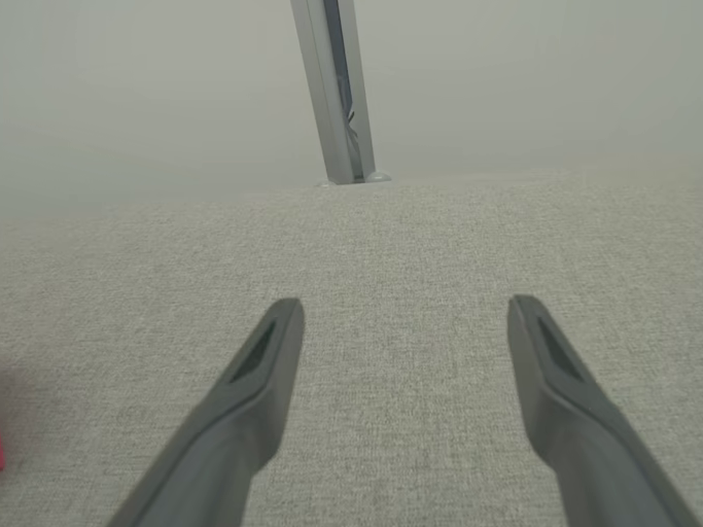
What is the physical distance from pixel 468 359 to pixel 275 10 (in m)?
0.528

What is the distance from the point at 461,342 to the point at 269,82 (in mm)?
518

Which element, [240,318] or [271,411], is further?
[240,318]

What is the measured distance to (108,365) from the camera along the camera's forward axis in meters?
0.238

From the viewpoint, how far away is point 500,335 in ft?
0.712

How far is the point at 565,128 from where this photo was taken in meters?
0.637

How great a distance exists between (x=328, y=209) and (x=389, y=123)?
0.347 metres

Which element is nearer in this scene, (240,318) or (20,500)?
(20,500)

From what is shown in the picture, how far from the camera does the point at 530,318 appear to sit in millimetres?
93

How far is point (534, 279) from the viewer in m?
0.248

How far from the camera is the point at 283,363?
91 millimetres

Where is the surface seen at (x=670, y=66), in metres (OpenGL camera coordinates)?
(0.382, 0.238, -0.577)

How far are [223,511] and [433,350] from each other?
0.155 meters

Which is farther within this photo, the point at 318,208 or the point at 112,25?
the point at 112,25

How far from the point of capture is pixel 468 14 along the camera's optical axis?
0.577 metres

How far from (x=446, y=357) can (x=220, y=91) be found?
1.801 ft

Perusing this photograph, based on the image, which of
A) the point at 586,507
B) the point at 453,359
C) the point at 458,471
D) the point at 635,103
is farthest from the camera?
the point at 635,103

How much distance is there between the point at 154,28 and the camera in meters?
0.617

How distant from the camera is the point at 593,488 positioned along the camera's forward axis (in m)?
0.065

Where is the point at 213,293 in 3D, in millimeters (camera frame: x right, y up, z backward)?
(-72, -16, -274)

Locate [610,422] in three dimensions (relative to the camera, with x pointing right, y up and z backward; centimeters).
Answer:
(3.8, -2.3, -7.1)

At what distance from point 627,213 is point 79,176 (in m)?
0.703

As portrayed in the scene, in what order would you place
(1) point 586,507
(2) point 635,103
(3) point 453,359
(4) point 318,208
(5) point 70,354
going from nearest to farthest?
(1) point 586,507 < (3) point 453,359 < (5) point 70,354 < (4) point 318,208 < (2) point 635,103
